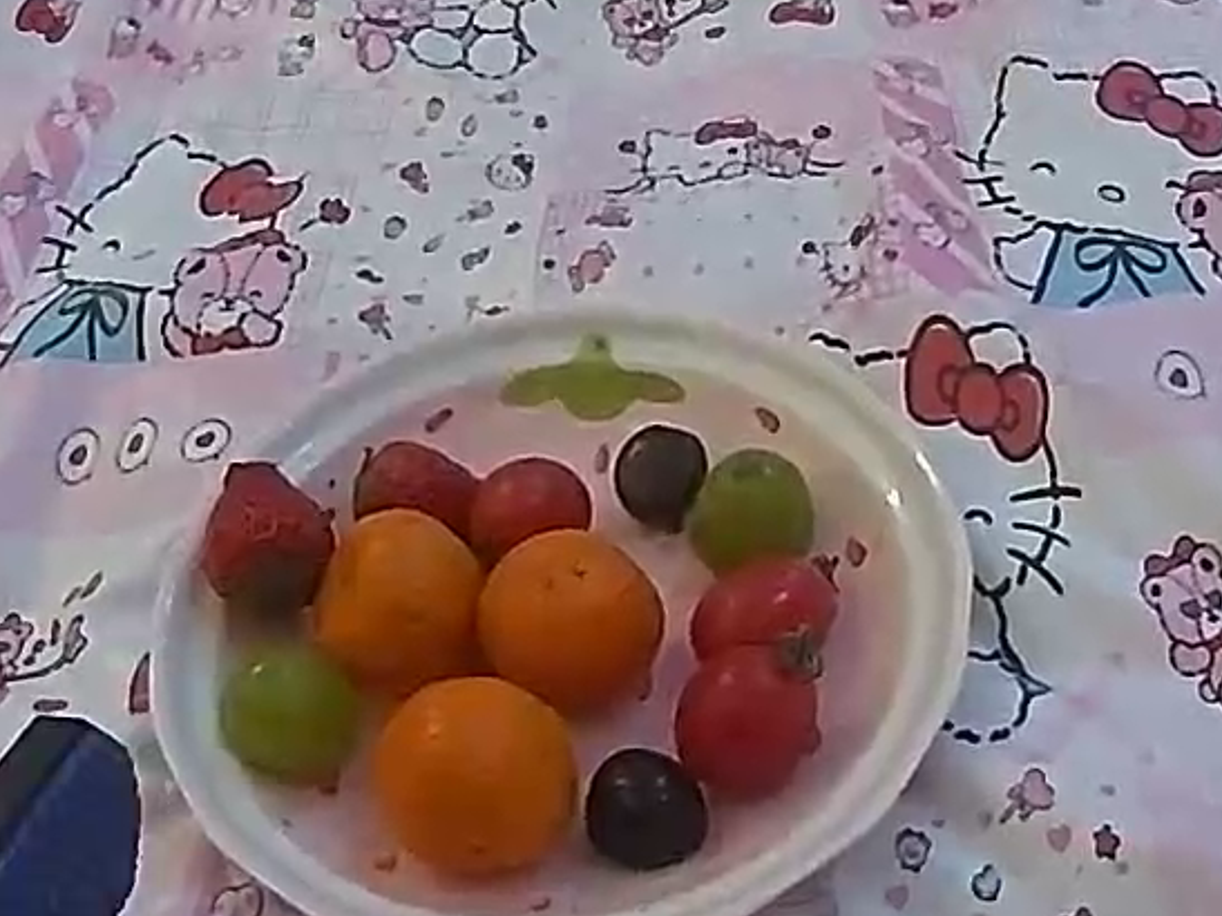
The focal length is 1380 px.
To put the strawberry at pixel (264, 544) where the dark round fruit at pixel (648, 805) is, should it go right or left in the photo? right
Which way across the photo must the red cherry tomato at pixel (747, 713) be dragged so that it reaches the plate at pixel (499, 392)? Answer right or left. left
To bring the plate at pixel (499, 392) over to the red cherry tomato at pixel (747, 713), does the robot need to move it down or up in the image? down
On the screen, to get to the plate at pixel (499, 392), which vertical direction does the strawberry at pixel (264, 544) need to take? up
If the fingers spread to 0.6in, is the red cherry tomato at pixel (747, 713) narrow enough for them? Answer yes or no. No.
